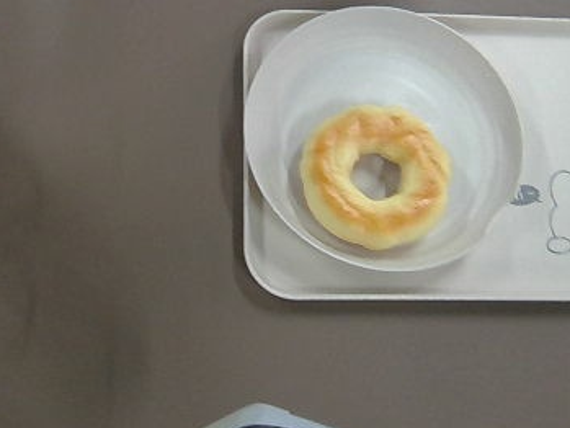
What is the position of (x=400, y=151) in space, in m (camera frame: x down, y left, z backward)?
(-0.044, -0.080, -0.534)

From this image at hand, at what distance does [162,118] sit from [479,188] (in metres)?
0.234

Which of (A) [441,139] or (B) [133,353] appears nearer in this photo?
(B) [133,353]

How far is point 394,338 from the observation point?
0.527m

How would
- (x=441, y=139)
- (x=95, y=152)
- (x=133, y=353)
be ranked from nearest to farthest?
(x=133, y=353) < (x=95, y=152) < (x=441, y=139)

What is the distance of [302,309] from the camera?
52.2cm

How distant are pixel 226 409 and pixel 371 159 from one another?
19.9cm

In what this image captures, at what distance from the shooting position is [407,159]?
0.533m

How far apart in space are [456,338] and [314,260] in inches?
4.28

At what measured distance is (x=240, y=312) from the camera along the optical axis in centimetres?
51.6

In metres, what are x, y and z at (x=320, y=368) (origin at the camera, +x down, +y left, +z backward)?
(0.102, -0.023, -0.514)

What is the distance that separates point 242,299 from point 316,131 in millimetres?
127

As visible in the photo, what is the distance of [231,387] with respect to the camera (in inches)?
19.75

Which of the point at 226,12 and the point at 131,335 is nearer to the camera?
the point at 131,335

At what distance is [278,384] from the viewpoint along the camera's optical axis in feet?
1.662

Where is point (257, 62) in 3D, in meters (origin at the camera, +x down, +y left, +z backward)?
(-0.113, 0.021, -0.562)

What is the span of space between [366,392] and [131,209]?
7.85 inches

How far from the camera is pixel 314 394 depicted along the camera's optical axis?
0.509 meters

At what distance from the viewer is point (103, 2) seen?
0.562 metres

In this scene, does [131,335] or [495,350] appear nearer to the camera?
[131,335]

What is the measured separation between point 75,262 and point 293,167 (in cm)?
16.5

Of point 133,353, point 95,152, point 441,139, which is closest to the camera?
point 133,353

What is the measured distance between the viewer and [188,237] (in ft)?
1.719
